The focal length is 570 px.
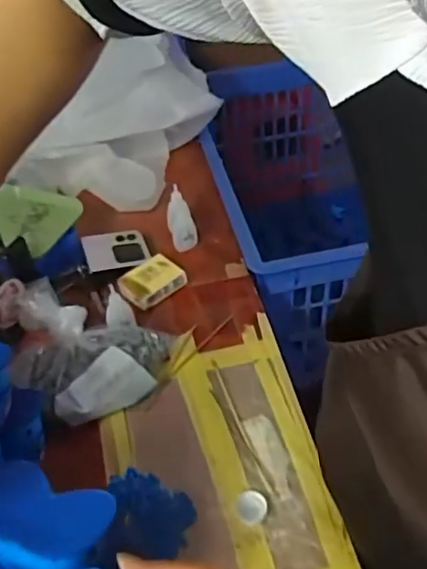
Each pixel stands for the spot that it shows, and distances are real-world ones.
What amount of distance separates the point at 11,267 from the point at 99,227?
171 mm

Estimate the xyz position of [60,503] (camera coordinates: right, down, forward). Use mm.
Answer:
(-110, 159, 417)

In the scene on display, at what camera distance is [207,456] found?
59.8cm

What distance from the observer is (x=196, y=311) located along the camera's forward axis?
0.774 metres

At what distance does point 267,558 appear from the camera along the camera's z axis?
0.526 meters

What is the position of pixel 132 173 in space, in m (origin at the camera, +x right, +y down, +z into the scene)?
(-0.129, -0.178, 0.931)

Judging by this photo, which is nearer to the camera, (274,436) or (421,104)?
(421,104)

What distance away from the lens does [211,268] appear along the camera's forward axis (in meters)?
0.832

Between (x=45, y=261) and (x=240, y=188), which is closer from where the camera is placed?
(x=45, y=261)

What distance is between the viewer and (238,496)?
56.4cm

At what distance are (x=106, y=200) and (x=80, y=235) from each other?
139 millimetres

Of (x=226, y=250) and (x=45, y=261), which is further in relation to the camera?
(x=226, y=250)

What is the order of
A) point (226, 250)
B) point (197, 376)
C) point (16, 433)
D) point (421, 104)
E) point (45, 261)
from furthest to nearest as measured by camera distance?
point (226, 250) > point (45, 261) > point (197, 376) > point (16, 433) > point (421, 104)

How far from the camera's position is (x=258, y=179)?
1396mm

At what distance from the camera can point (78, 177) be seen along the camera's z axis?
38.28 inches

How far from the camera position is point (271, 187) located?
1.401m

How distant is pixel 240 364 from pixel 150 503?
19.8 centimetres

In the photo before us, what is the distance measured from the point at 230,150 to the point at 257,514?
3.232 feet

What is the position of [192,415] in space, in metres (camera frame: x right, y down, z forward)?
(-0.022, 0.148, 0.645)

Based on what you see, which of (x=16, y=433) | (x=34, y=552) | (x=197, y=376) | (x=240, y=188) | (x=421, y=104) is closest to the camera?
(x=421, y=104)

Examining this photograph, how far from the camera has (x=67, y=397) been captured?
0.628 metres

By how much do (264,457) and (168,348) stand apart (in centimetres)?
18.7

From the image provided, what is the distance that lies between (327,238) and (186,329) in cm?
75.6
